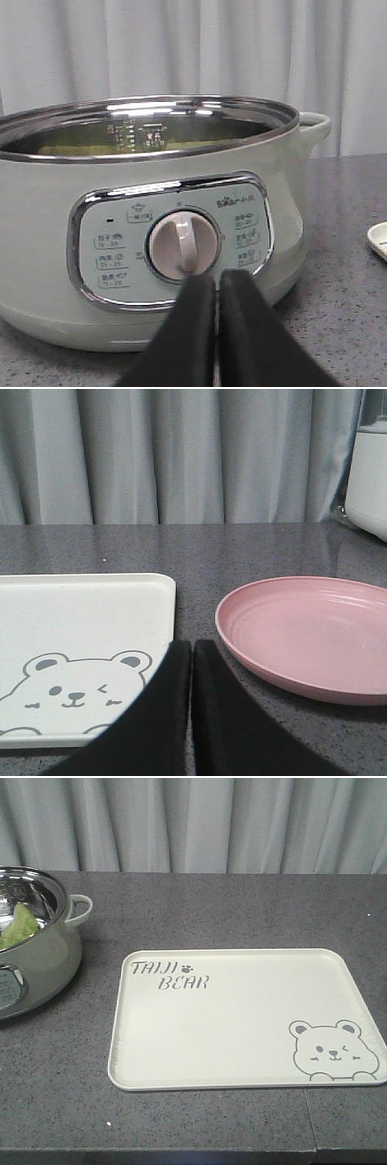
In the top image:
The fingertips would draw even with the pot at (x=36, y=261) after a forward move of 176 mm.
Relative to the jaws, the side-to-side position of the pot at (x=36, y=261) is 97 mm left.
